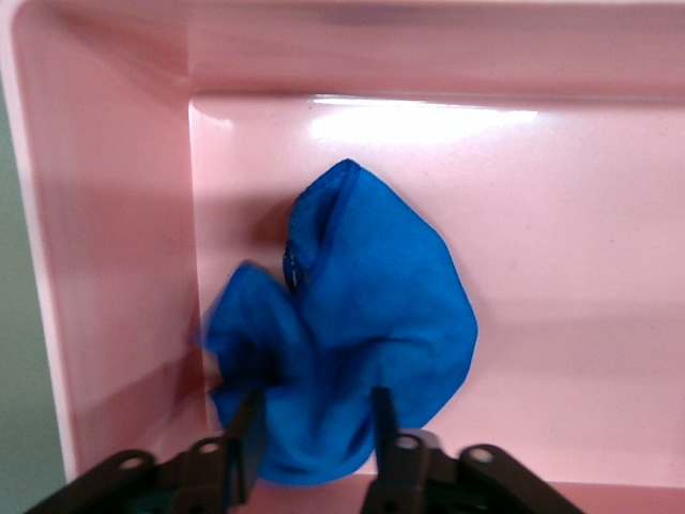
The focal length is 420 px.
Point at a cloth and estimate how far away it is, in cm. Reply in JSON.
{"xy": [371, 311], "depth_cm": 20.8}
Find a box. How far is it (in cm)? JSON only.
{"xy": [174, 122], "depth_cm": 19.1}
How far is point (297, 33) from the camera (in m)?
0.13
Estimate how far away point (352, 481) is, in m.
0.25
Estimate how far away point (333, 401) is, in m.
0.20
